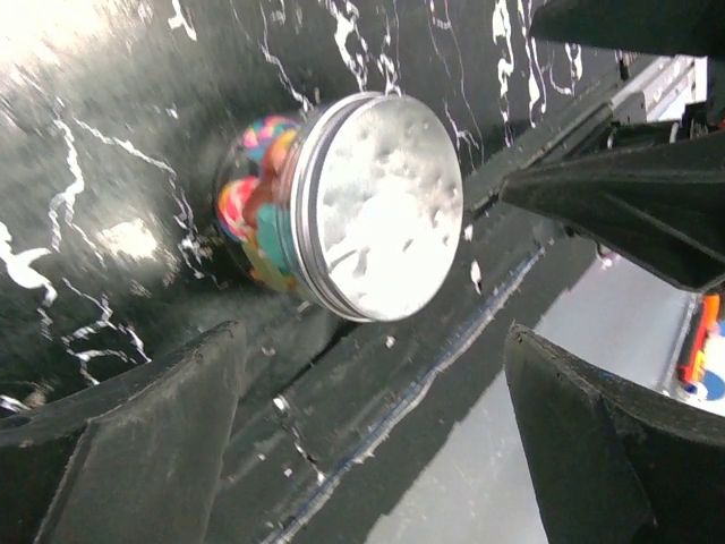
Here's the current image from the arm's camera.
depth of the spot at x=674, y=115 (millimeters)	597
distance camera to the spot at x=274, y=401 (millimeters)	239
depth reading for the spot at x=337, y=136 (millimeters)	155
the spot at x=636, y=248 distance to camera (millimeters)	176
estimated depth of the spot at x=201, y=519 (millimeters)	115
